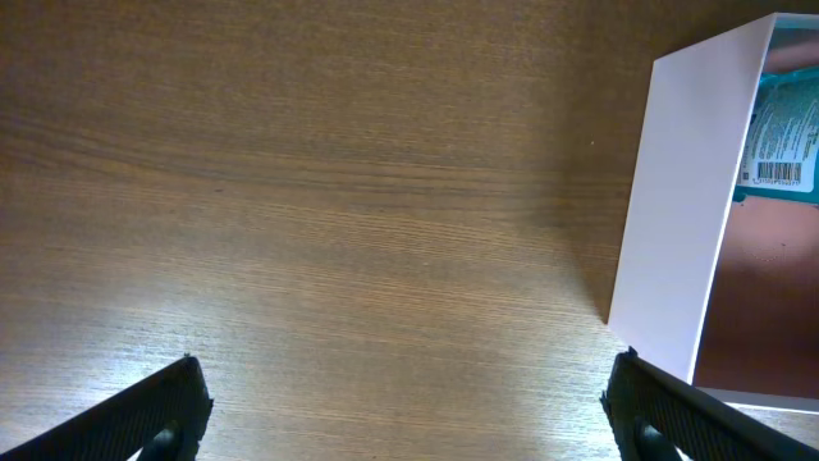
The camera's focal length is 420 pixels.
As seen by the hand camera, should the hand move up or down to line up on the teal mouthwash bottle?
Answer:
up
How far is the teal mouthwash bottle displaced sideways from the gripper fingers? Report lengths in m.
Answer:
right: 0.185
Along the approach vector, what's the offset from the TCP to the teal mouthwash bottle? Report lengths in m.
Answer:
0.130
